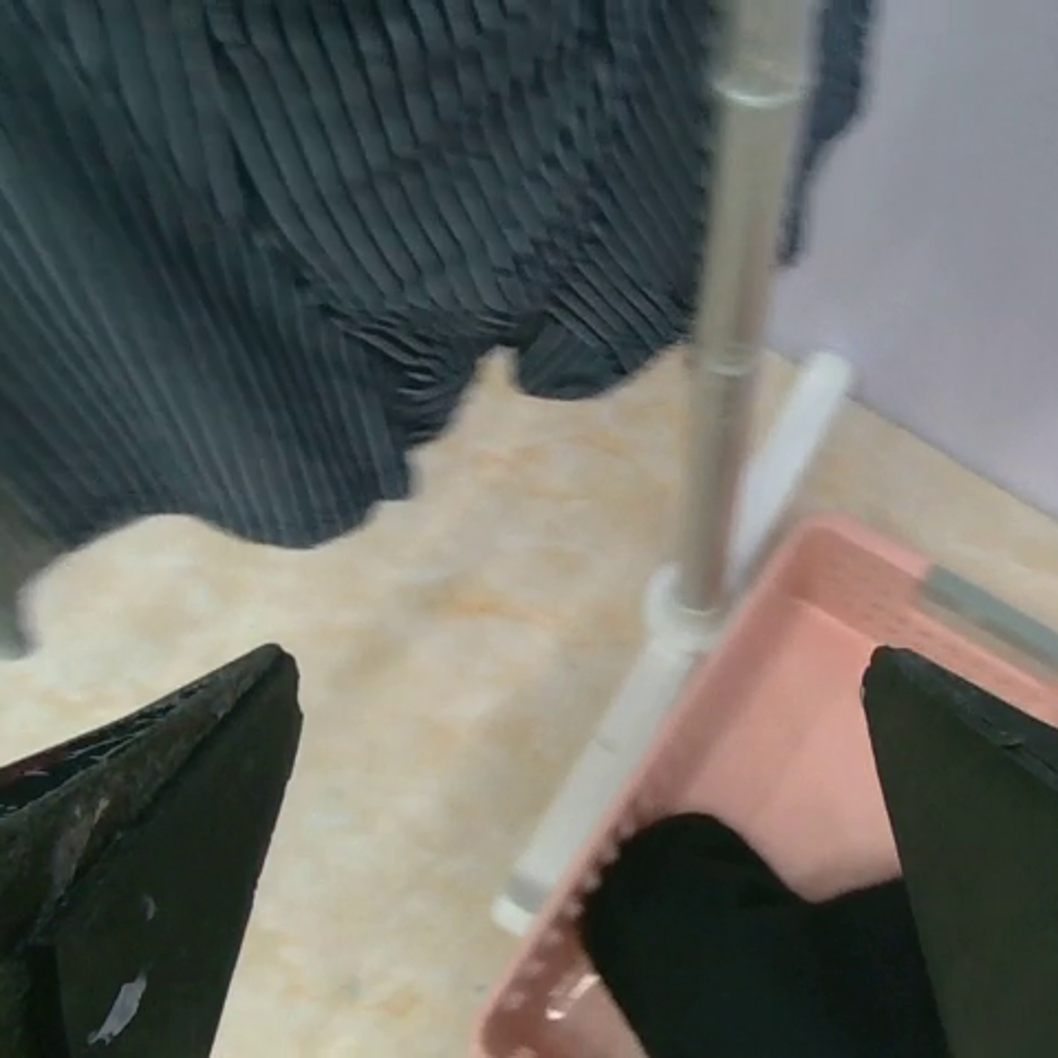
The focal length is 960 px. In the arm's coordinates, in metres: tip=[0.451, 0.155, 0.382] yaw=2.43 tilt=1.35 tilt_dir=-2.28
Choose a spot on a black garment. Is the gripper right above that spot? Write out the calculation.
Black garment: at (746, 970)
Where the gripper would land: (590, 911)
Offset right in the image ≈ 0.064 m
Offset up in the image ≈ -0.027 m
Image right, in the arm's axes = (cos(yaw), sin(yaw)) = (cos(2.43), sin(2.43)) = (-0.757, 0.653)
Image up, in the arm's axes = (-sin(yaw), cos(yaw)) = (-0.653, -0.757)
Move = offset right · image right + offset up · image up = 0.064 · (-0.757, 0.653) + (-0.027) · (-0.653, -0.757) = (-0.031, 0.062) m
Target = tip + move = (0.451, 0.155) + (-0.031, 0.062) = (0.420, 0.217) m
Length of the move = √((-0.031)² + 0.062²) = 0.069 m
Lined up (within 0.02 m)? 0.069 ≥ 0.02, so no
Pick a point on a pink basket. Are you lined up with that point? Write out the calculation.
Pink basket: at (759, 759)
Where the gripper would land: (590, 911)
Offset right in the image ≈ 0.087 m
Offset up in the image ≈ 0.079 m
Image right, in the arm's axes = (cos(yaw), sin(yaw)) = (cos(2.43), sin(2.43)) = (-0.757, 0.653)
Image up, in the arm's axes = (-sin(yaw), cos(yaw)) = (-0.653, -0.757)
Move = offset right · image right + offset up · image up = 0.087 · (-0.757, 0.653) + 0.079 · (-0.653, -0.757) = (-0.117, -0.003) m
Target = tip + move = (0.451, 0.155) + (-0.117, -0.003) = (0.334, 0.152) m
Length of the move = √((-0.117)² + (-0.003)²) = 0.117 m
Lined up (within 0.02 m)? 0.117 ≥ 0.02, so no
